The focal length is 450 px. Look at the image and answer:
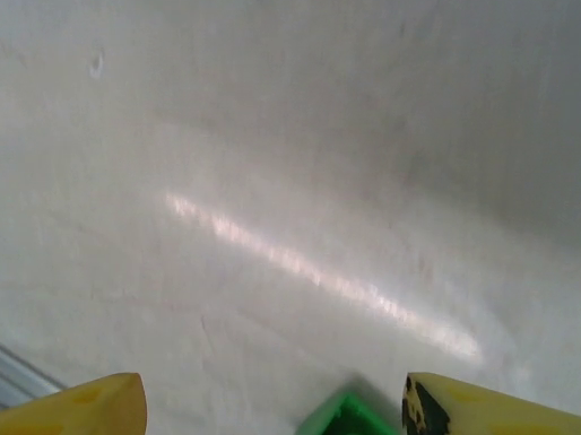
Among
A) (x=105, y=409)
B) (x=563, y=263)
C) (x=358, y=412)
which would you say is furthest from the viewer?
(x=358, y=412)

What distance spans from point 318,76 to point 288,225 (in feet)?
0.174

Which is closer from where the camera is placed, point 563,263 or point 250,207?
point 563,263

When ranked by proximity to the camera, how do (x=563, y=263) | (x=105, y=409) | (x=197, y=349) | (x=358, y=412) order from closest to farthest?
(x=105, y=409) < (x=563, y=263) < (x=358, y=412) < (x=197, y=349)

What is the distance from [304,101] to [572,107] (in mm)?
78

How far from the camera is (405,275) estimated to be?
0.510 ft

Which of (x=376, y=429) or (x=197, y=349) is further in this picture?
(x=197, y=349)

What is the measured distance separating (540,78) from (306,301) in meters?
0.104

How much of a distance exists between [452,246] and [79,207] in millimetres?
154

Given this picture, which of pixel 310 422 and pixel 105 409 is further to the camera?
pixel 310 422

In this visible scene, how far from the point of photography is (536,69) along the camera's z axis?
0.130 metres

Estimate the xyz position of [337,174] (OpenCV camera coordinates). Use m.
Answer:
(0.016, -0.015, 0.154)

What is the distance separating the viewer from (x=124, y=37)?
16.7cm

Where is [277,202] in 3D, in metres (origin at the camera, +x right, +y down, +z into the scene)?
(-0.005, -0.005, 0.164)

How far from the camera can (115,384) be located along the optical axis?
8.0cm

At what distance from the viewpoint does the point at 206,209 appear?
0.173 m

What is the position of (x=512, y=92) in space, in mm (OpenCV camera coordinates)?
(64, -36, 133)

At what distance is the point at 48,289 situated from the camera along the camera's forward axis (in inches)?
8.32

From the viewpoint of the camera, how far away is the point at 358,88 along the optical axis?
5.72 inches

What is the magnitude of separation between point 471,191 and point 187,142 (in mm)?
102

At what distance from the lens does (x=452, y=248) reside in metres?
0.148

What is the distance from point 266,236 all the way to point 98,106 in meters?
0.087

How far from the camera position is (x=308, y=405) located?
0.592 ft
